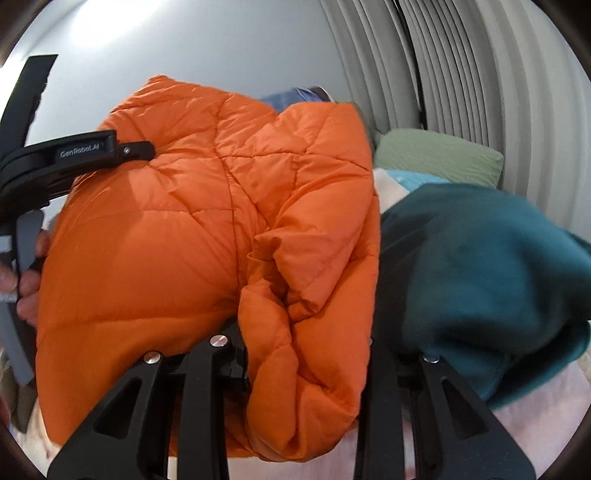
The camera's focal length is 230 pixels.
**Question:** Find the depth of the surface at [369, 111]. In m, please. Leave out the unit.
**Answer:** 1.053

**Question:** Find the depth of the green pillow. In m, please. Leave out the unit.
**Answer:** 0.616

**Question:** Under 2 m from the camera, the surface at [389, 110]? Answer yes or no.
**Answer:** yes

